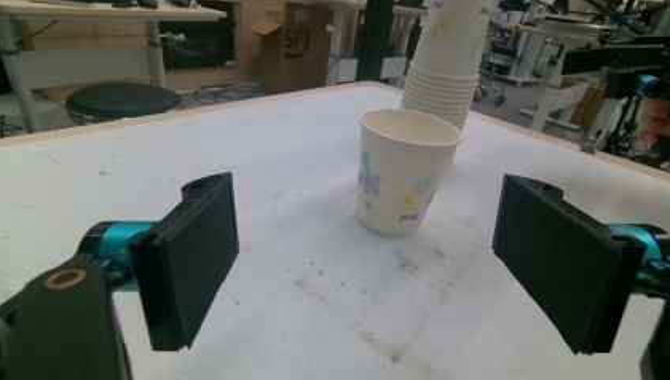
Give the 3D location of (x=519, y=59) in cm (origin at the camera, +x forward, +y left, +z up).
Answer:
(410.9, -220.0, 155.5)

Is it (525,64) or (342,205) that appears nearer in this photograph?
(342,205)

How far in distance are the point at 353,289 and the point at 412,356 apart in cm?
5.2

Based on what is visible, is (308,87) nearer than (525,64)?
Yes

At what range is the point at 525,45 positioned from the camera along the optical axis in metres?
4.090

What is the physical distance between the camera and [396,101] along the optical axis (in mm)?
608

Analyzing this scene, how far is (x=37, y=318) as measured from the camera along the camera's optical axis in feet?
0.167

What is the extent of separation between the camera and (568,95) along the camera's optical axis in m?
2.504

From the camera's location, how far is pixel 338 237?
0.258m

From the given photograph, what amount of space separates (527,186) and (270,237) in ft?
0.615

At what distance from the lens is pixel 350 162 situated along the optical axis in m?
0.371

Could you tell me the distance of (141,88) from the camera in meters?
1.152

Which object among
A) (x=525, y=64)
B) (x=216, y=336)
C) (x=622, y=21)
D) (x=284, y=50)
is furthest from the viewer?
(x=525, y=64)

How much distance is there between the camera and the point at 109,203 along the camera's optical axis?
0.849 feet

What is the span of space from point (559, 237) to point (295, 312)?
0.149 metres

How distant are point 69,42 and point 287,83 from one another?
1350 millimetres

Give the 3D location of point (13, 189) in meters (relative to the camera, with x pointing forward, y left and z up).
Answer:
(0.260, 0.243, 0.001)

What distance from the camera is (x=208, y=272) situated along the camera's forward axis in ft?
0.276

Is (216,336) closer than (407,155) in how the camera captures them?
Yes

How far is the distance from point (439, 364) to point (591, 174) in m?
0.384

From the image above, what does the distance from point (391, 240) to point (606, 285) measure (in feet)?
0.649

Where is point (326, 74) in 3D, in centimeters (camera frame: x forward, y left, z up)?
(275.4, 7.1, 92.1)

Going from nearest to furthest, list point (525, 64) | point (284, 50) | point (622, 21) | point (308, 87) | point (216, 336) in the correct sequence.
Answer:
point (216, 336) → point (622, 21) → point (284, 50) → point (308, 87) → point (525, 64)
